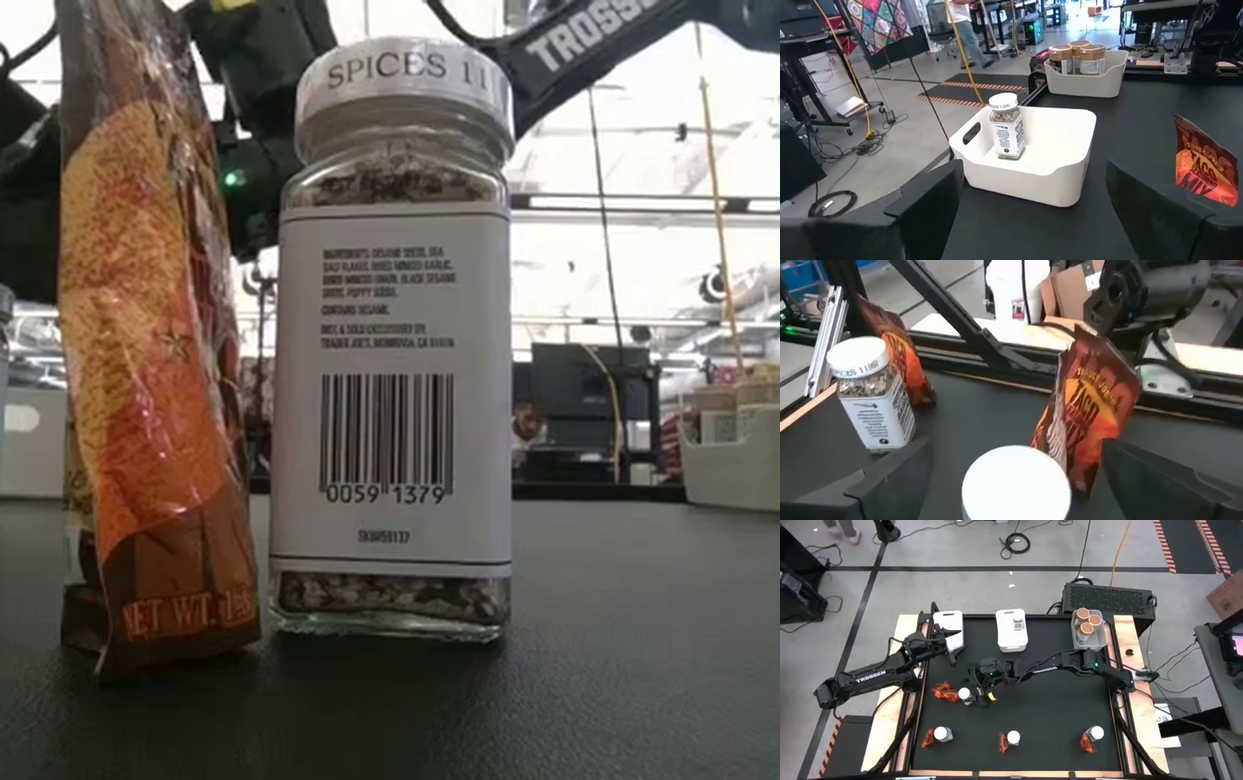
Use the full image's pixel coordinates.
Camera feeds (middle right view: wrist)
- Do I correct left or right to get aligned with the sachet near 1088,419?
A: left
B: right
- B: right
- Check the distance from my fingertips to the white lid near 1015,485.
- 15 millimetres
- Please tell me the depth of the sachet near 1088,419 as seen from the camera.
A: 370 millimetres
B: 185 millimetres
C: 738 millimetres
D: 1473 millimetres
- B: 185 millimetres
